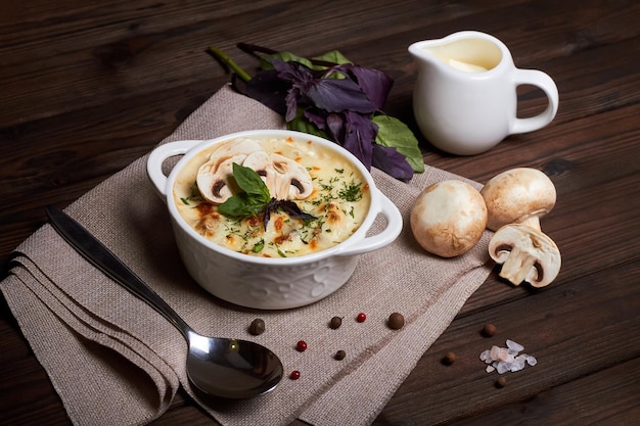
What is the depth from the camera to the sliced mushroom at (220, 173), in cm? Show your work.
Opposite edges: (249, 138), (206, 200)
Real size across the line of sight ~ 4.5 cm
Size in pixels = sqrt((249 - 206)**2 + (200 - 138)**2) = 75 px
Focal length ~ 1570 px
Distance = focal length * real size / size in pixels = 1570 * 4.5 / 75 = 94.2 cm
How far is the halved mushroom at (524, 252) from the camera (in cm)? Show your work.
Opposite edges: (488, 255), (561, 255)
Real size across the line of sight ~ 4.4 cm
Size in pixels = 561 - 488 = 73 px
Distance = focal length * real size / size in pixels = 1570 * 4.4 / 73 = 94.6 cm
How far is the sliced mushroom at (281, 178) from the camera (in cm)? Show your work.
Opposite edges: (259, 151), (303, 199)
Real size across the line of sight ~ 3.9 cm
Size in pixels = sqrt((303 - 259)**2 + (199 - 151)**2) = 65 px
Distance = focal length * real size / size in pixels = 1570 * 3.9 / 65 = 94.2 cm
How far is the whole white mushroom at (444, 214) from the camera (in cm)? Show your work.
Opposite edges: (448, 179), (448, 258)
Real size across the line of sight ~ 4.8 cm
Size in pixels = 258 - 179 = 79 px
Distance = focal length * real size / size in pixels = 1570 * 4.8 / 79 = 95.4 cm
